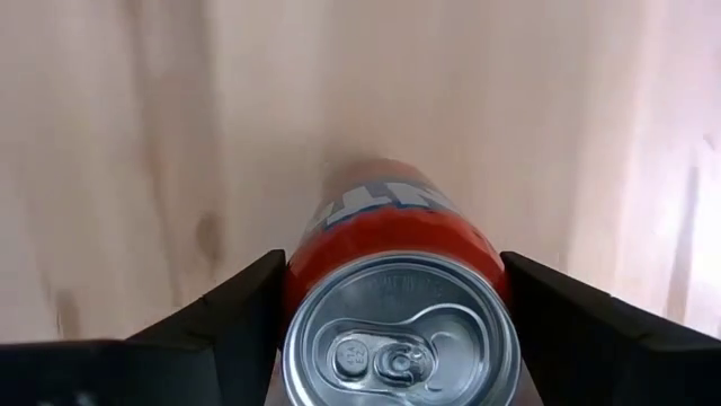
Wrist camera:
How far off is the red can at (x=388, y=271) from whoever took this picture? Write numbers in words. three inches
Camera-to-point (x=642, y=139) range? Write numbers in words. ten inches
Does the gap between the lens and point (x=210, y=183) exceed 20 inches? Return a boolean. false
